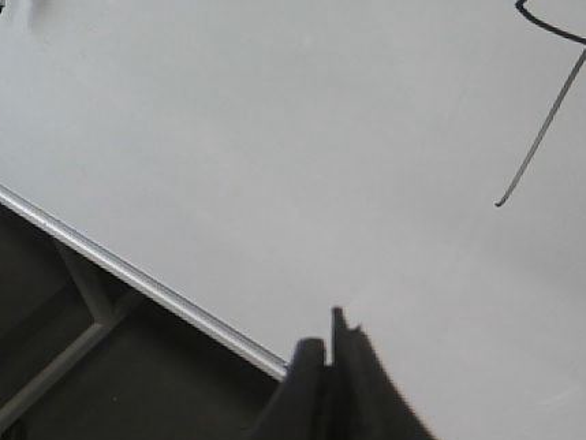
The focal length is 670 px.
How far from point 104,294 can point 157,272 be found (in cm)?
79.7

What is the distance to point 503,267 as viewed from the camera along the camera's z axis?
15.93 inches

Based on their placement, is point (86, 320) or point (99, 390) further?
point (86, 320)

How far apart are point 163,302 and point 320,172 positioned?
0.639 feet

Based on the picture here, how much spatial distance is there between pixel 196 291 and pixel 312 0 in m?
0.251

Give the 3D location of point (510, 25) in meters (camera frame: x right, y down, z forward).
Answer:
(0.123, -0.110, 0.374)

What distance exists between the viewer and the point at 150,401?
1.284m

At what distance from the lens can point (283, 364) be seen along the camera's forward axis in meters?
0.517

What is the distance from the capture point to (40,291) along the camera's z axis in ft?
4.414

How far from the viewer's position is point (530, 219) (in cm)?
38.9

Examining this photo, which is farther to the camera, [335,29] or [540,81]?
[335,29]

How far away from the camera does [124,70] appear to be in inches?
21.79

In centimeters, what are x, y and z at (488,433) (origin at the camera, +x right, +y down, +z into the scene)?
(12.5, 13.7, 43.2)

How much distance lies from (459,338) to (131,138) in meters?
0.311

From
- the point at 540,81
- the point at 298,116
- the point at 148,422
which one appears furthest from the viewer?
the point at 148,422

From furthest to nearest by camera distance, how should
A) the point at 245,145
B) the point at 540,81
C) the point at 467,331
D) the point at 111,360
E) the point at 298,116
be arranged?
the point at 111,360 → the point at 245,145 → the point at 298,116 → the point at 467,331 → the point at 540,81

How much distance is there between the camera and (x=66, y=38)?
585 mm

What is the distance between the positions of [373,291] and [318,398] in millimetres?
374

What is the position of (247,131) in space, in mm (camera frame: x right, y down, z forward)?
(-33, -65, 495)

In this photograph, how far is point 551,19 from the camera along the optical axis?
361 millimetres

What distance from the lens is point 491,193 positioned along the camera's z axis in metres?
0.399

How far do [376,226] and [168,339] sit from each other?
987 mm

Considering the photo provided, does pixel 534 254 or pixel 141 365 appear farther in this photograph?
pixel 141 365
